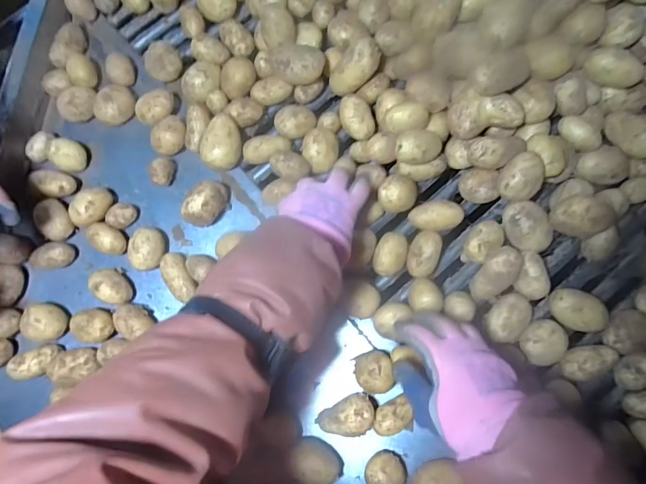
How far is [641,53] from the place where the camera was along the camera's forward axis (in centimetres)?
47.6

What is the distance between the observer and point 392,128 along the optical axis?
48.3 centimetres

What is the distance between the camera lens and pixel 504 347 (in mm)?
474

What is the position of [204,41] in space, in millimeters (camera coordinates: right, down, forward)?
(-161, -273, 548)

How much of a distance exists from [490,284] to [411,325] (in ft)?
0.39

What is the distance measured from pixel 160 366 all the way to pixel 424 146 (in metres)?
0.36

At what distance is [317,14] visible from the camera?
53.6cm

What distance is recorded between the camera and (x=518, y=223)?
18.52 inches

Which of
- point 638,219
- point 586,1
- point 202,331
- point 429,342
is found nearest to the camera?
point 202,331

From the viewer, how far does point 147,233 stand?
507 millimetres

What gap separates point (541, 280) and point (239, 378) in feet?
1.20

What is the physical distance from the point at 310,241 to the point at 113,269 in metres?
0.31

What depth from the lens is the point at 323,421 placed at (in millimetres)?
454

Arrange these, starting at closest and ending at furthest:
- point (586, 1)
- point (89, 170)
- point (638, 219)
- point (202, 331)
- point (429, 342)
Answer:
point (202, 331)
point (429, 342)
point (586, 1)
point (638, 219)
point (89, 170)

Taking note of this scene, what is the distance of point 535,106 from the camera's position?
0.46 meters

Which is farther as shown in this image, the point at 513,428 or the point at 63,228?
the point at 63,228

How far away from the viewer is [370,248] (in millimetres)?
489

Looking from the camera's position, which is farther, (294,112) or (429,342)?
(294,112)

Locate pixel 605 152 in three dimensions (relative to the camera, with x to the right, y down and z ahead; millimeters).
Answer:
(339, -107, 480)

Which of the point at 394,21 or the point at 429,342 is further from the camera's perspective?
the point at 394,21

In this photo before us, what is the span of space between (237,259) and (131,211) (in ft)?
0.89

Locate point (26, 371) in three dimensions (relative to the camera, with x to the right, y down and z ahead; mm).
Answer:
(-354, 155, 483)

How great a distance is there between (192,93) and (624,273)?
594 mm
